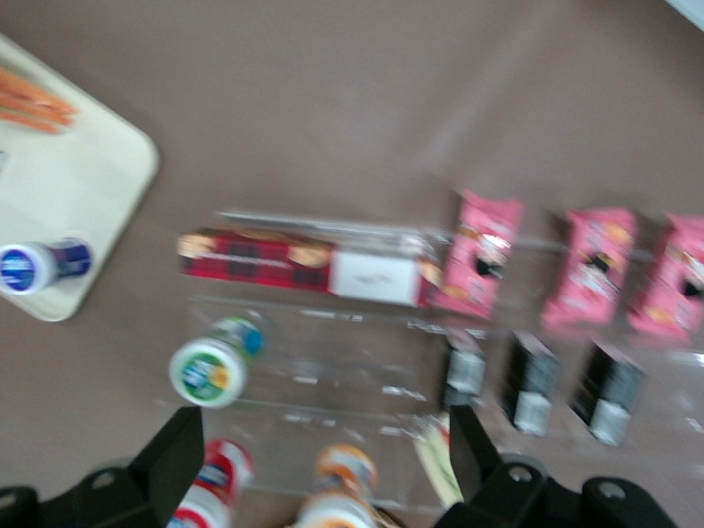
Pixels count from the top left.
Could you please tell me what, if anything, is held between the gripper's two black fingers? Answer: The gripper doesn't appear to be holding anything.
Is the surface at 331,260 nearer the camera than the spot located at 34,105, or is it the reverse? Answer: The surface at 331,260, it seems.
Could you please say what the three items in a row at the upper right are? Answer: Pink snack-style packets
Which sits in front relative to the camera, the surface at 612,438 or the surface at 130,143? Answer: The nearer one is the surface at 612,438.
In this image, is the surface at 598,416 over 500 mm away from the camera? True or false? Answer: False.
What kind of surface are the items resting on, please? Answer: A plain brownish-grey surface
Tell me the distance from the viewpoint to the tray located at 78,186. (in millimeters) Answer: Depth: 506 mm.
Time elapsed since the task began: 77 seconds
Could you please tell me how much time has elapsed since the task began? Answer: 77 seconds have elapsed since the task began.
